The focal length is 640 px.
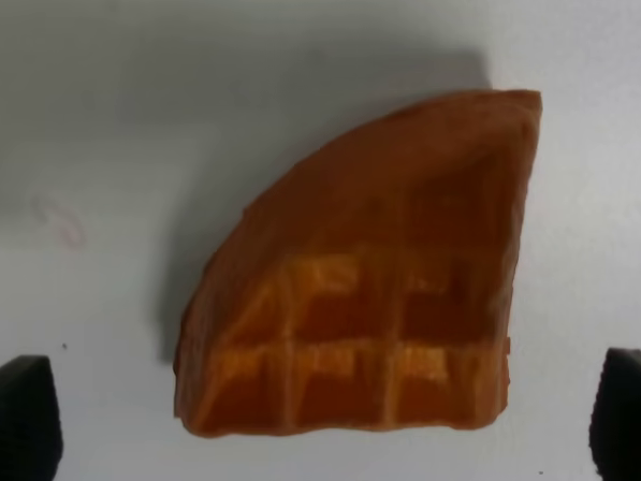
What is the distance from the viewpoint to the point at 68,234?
170 mm

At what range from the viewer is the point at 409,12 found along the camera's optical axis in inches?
5.77

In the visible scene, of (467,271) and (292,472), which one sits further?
(292,472)

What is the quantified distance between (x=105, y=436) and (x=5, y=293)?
5.2cm

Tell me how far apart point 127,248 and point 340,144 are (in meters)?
0.068

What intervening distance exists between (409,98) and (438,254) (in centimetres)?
4.4

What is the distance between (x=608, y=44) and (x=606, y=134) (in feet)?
0.069

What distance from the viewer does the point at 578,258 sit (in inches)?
6.66

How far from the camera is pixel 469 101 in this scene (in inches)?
5.26

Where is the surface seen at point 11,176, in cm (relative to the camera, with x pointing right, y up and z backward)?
(-7.8, 1.6, -16.4)

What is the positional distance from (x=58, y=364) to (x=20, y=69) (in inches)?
3.23

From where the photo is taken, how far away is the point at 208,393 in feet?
0.478

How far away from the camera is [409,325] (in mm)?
139

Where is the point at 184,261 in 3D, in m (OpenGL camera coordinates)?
(-0.036, -0.006, -0.173)

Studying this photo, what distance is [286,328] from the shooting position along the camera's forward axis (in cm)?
13.9

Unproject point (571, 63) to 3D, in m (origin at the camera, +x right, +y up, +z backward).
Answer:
(0.058, 0.040, -0.150)

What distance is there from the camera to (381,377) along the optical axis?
0.144 meters

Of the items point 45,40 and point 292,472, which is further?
point 292,472

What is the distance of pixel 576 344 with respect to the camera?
17.9 cm

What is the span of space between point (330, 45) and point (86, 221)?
0.253 feet

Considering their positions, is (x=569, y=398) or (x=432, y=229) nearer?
(x=432, y=229)
